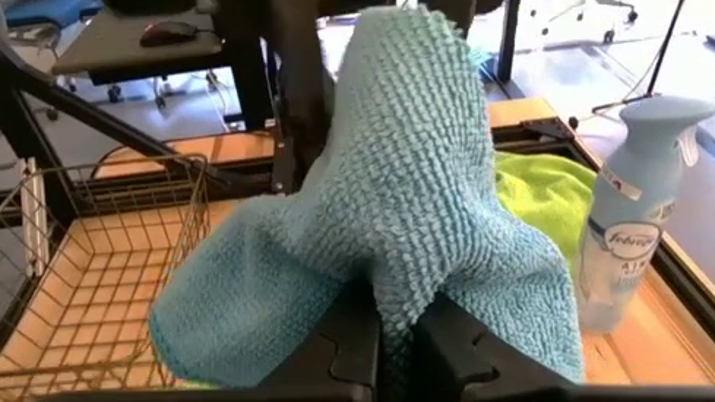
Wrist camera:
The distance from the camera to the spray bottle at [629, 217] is 37.7 centimeters.
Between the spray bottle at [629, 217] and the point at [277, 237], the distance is 36.1 centimeters.
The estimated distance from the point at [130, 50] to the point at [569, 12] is 315.9 centimeters.
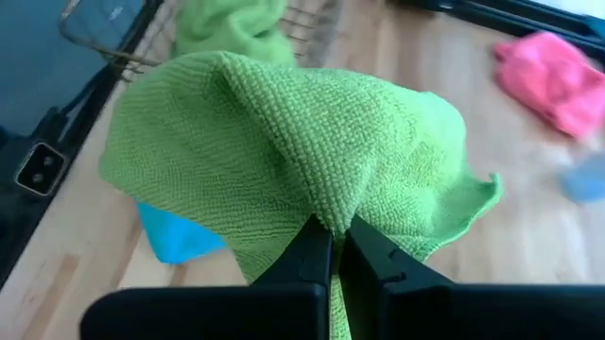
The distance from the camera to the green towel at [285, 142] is 9.6 centimeters.
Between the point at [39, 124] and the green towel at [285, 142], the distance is 34.1 centimeters.
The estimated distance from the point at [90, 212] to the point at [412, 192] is 32.5 centimeters.
